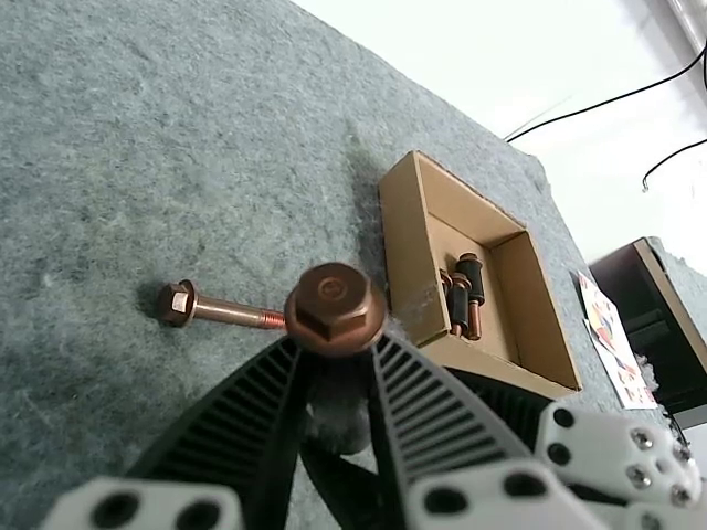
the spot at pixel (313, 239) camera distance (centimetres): 29.5
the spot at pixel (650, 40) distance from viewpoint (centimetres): 58.4
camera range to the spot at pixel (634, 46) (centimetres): 58.9
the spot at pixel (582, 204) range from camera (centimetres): 86.7
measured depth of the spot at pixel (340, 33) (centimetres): 46.0
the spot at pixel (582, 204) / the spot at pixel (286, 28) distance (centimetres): 65.7
